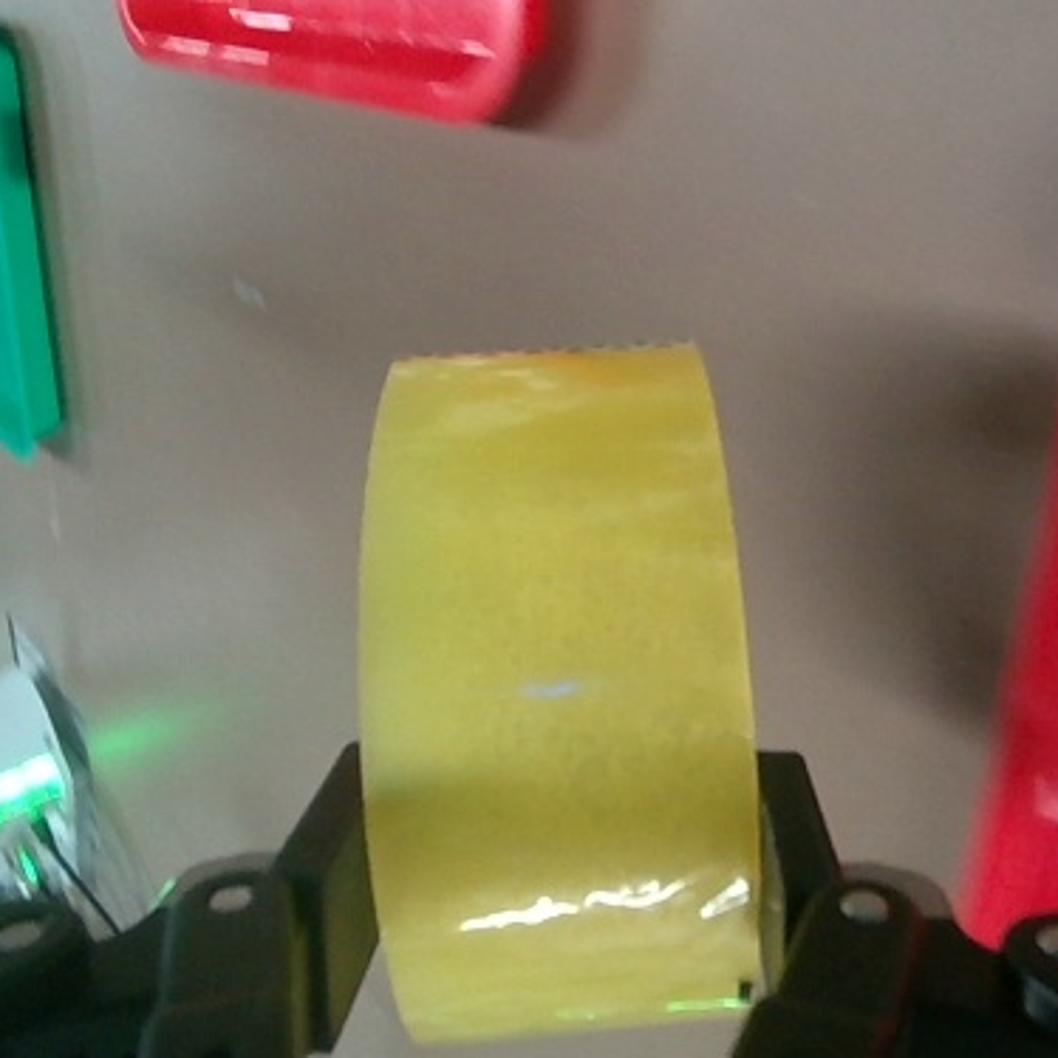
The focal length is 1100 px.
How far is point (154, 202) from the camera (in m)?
0.655
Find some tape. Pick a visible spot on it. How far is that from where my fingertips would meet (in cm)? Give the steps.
Where the fingertips would meet: at (582, 807), depth ≈ 16.4 cm
Tape: at (555, 708), depth ≈ 13.4 cm
Ahead = object depth − fingertip depth = 13.4 − 16.4 = -3.0 cm
Right of the fingertips ≈ -0.1 cm
Down from the fingertips ≈ -2.3 cm
Straight-line distance = √(ahead² + right² + down²) = √((-3.0)² + (-0.1)² + (-2.3)²) = 3.8 cm
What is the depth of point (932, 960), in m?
0.112
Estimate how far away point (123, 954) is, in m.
0.113
